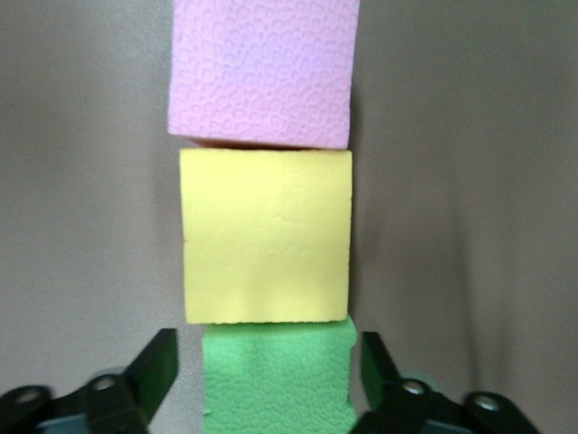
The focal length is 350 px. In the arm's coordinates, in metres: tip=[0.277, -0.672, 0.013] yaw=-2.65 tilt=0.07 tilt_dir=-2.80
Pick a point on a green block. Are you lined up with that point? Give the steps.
Green block: pixel (275, 381)
Where the gripper would land: (269, 353)
Offset right in the image ≈ 0.002 m
Offset up in the image ≈ 0.007 m (measured parallel to the ground, though from here the point appears below the landing spot)
Image right, in the arm's axes = (cos(yaw), sin(yaw)) = (cos(-2.65), sin(-2.65)) = (-0.882, -0.472)
Image up, in the arm's axes = (-sin(yaw), cos(yaw)) = (0.472, -0.882)
Move = offset right × image right + offset up × image up = 0.002 × (-0.882, -0.472) + 0.007 × (0.472, -0.882) = (0.002, -0.007) m
Target = tip + move = (0.277, -0.672) + (0.002, -0.007) = (0.279, -0.679) m
Length of the move = √(0.002² + (-0.007)²) = 0.007 m
Lined up (within 0.02 m)? 0.007 < 0.02, so yes
